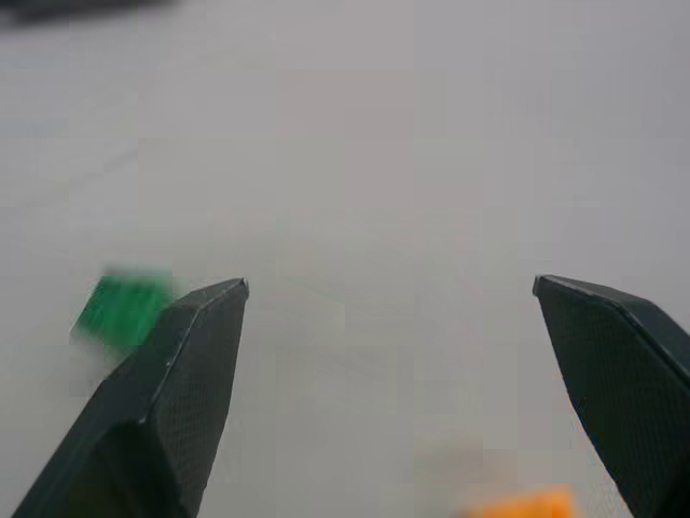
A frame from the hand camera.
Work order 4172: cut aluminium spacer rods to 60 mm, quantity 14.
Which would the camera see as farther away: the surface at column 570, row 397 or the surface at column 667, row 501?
surface at column 570, row 397
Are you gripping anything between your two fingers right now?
No, there is nothing held between my fingers.
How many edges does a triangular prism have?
A triangular prism has nine edges.
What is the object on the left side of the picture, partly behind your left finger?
It is a small green block that looks like a cube.
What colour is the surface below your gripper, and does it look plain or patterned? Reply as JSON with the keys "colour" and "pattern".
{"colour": "light grey", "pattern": "plain"}
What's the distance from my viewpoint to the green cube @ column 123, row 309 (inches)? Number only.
6.5
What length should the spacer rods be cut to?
60 mm
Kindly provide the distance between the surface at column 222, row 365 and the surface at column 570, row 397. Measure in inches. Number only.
2.7
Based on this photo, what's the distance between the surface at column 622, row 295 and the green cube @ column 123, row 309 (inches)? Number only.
6.5
